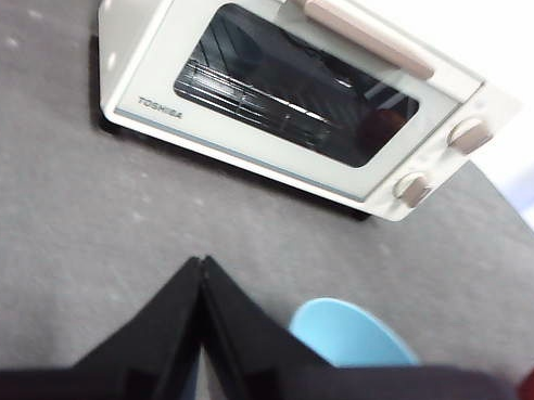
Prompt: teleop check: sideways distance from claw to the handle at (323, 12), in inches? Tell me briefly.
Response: Just about 3.4 inches to the right.

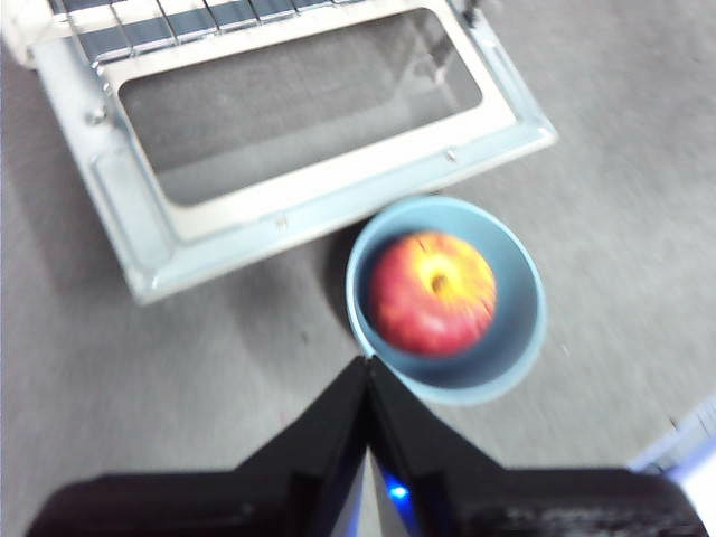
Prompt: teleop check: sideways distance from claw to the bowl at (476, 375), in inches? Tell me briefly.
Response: Just about 2.4 inches to the right.

